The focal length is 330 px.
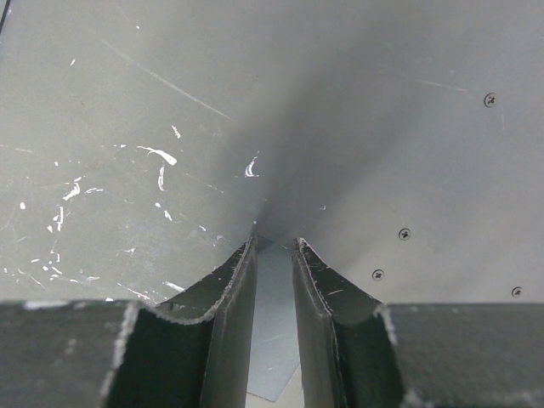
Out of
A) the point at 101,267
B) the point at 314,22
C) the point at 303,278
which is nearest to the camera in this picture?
the point at 303,278

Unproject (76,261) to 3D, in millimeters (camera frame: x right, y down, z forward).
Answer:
(-87, 24, 144)

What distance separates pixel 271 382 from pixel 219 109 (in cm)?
13.6

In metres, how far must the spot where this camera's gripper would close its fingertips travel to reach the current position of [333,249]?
0.028

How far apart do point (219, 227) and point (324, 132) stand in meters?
0.060

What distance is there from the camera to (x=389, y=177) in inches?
5.67

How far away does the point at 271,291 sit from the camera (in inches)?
6.13

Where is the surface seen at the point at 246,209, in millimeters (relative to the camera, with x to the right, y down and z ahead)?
(-13, 2, 144)

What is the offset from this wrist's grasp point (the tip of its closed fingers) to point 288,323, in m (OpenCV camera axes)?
(0.007, 0.040, 0.011)

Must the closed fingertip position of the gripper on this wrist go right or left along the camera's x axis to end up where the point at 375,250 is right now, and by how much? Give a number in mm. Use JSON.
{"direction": "right", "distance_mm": 47}

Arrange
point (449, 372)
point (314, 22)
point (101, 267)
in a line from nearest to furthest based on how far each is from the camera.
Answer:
point (449, 372) < point (314, 22) < point (101, 267)

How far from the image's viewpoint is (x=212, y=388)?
2.43 inches

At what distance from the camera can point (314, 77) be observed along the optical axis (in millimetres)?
130

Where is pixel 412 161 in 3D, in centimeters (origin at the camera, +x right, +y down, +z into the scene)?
(5.9, -1.9, 14.3)

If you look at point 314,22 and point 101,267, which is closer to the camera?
point 314,22

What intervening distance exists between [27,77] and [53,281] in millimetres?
85

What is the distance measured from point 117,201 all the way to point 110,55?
0.186 feet

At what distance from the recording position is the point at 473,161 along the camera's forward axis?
0.473 ft

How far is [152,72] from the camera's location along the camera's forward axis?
0.411 ft

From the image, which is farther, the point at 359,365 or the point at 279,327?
the point at 279,327

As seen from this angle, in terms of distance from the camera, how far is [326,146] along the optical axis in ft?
0.454

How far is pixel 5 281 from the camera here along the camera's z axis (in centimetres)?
14.3

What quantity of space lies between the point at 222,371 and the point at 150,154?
0.099 metres

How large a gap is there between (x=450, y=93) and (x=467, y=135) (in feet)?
0.065

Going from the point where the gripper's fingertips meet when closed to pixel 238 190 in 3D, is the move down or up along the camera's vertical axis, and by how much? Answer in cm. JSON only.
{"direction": "up", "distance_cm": 2.3}

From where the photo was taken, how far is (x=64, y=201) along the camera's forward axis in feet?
0.447

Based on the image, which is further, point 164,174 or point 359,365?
point 164,174
